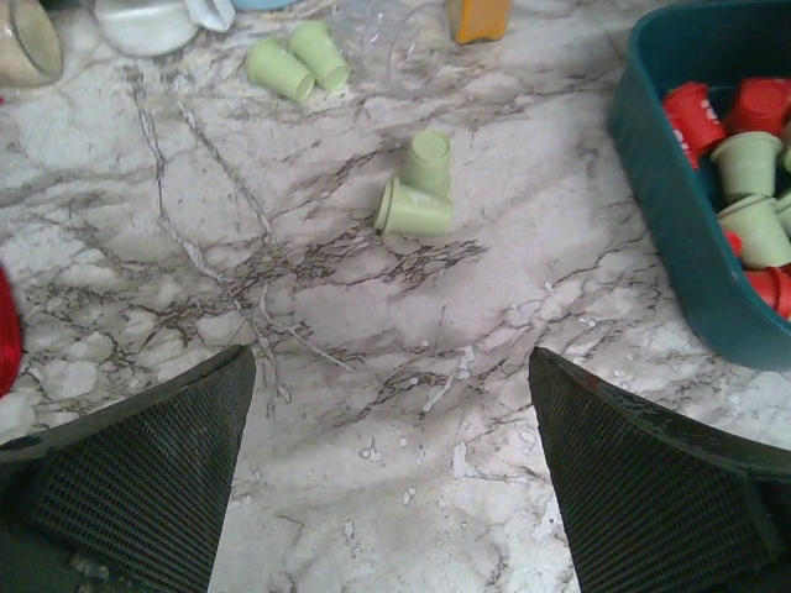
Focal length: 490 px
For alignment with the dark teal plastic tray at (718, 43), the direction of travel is right.
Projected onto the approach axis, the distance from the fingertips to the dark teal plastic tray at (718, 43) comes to 0.273 m.
